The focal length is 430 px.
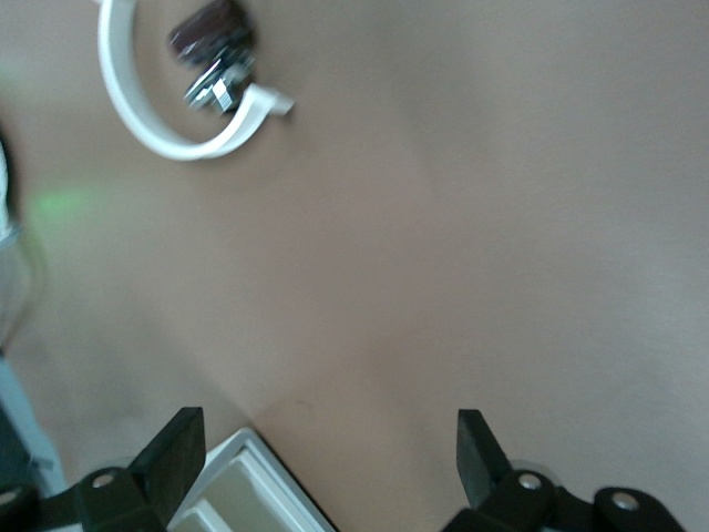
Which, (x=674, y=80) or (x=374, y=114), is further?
(x=374, y=114)

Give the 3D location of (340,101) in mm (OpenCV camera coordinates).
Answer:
(-13, -124, 314)

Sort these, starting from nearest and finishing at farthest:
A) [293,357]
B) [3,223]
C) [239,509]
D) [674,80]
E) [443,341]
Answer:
[674,80]
[443,341]
[293,357]
[239,509]
[3,223]

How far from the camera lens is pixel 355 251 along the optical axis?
0.346 meters

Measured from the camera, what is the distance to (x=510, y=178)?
28.4 centimetres

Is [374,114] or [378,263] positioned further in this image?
[378,263]

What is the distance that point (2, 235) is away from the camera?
52.0cm

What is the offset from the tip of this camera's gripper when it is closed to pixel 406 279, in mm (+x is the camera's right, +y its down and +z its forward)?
(48, -55, 171)

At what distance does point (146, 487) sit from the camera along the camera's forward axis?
112 mm

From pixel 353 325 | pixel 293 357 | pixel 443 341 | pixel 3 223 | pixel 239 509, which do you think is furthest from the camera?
pixel 3 223

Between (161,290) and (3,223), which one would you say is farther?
(3,223)

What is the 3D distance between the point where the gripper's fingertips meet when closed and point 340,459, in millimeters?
286

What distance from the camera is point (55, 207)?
478mm

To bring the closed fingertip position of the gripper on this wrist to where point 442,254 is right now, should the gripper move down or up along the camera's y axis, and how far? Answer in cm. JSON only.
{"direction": "up", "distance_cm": 7.4}

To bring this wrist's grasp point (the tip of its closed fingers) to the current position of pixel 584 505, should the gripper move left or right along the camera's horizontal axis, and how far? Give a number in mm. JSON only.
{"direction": "right", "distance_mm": 65}

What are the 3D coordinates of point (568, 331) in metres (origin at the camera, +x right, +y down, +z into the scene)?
(0.147, 0.043, 0.298)

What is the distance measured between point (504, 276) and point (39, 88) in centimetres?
48.5

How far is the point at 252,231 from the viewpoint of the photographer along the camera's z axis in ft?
1.249

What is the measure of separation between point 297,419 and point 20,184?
1.368ft

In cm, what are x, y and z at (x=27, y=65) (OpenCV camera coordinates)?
(-33.3, -20.6, 42.9)

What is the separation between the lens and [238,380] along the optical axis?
1.461 ft

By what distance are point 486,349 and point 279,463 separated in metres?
0.264

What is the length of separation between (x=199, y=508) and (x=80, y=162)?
0.361 meters

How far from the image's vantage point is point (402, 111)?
0.978 ft

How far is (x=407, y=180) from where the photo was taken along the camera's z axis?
311 millimetres

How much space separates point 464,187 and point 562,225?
0.068 meters

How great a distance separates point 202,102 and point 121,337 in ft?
1.012
